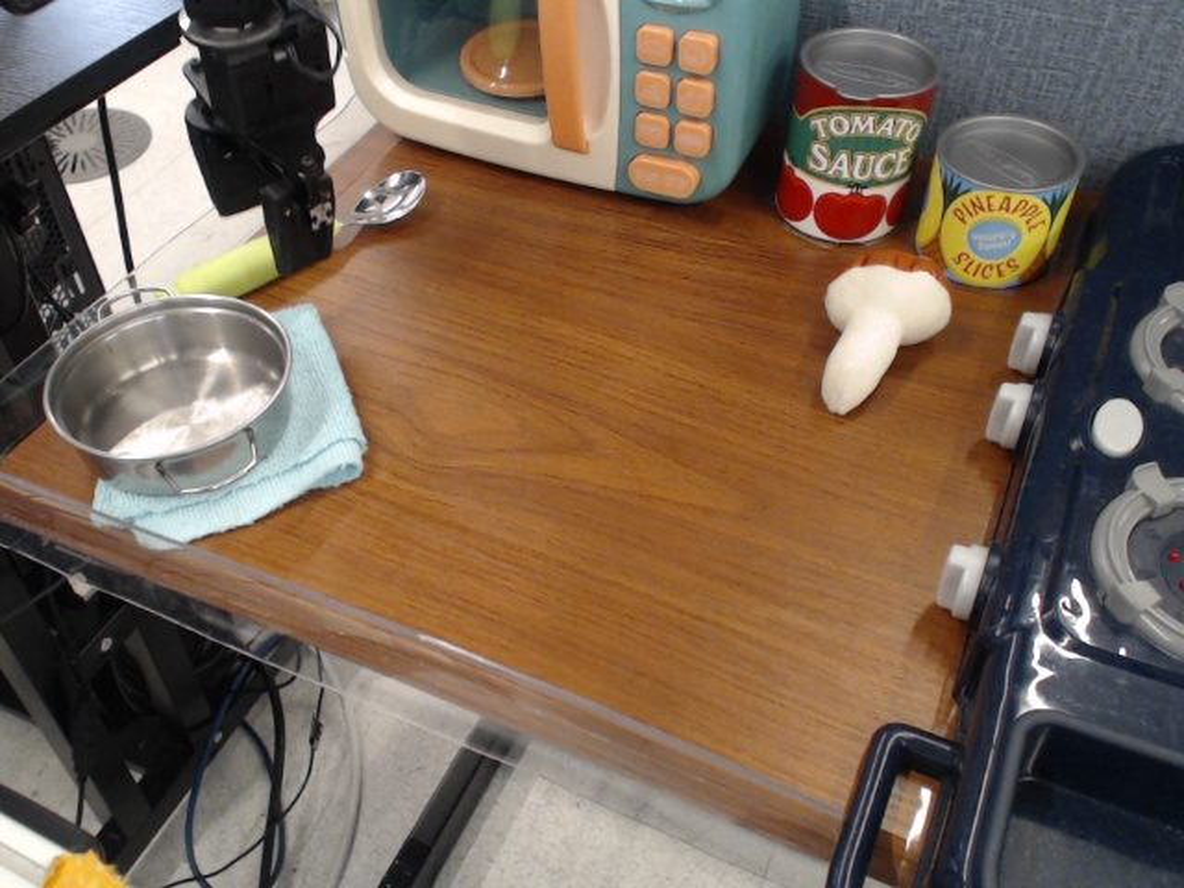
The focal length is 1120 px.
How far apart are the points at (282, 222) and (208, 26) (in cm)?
8.2
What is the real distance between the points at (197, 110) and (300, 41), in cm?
7.6
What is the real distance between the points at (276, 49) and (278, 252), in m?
0.088
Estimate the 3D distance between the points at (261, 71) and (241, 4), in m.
0.030
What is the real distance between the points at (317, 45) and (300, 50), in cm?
0.8
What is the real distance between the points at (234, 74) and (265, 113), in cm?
2.4
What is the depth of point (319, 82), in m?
0.480
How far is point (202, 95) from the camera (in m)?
0.491
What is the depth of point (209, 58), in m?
0.456
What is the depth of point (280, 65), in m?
0.461
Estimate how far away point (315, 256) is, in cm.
51.7
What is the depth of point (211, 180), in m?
0.524
